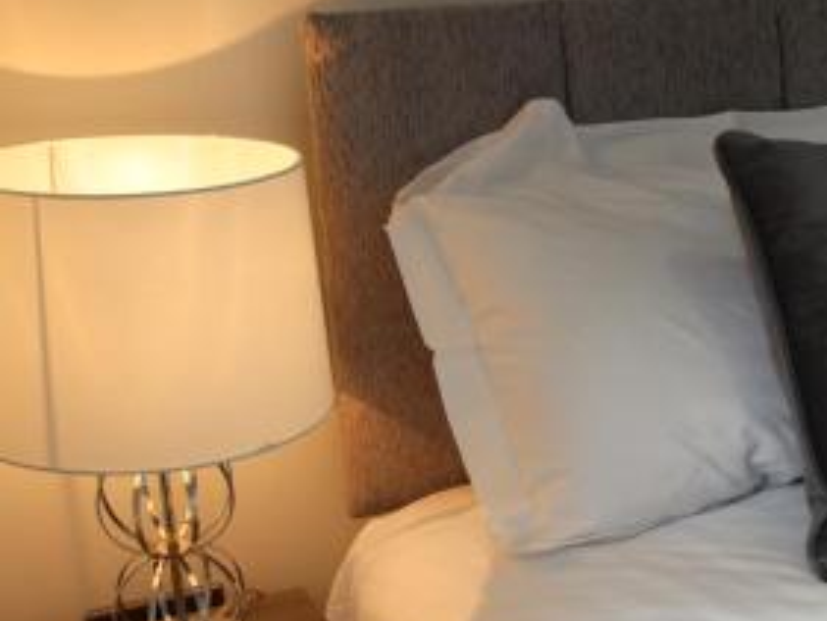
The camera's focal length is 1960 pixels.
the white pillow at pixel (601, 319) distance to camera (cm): 165
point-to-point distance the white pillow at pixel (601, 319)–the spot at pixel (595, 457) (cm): 12
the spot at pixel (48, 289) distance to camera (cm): 146
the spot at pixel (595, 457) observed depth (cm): 163
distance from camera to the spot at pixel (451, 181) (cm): 174
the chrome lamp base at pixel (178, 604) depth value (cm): 166
